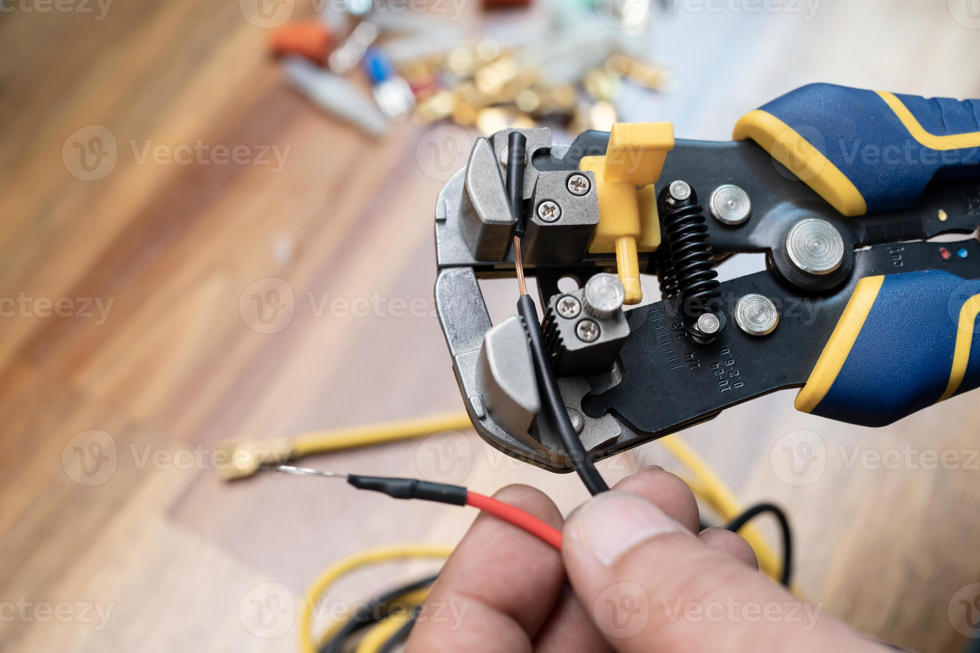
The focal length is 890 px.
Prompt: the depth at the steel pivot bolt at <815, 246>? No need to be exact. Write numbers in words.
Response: seven inches

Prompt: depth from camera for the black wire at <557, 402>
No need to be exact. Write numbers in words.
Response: six inches

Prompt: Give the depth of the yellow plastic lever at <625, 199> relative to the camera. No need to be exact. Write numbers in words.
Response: six inches

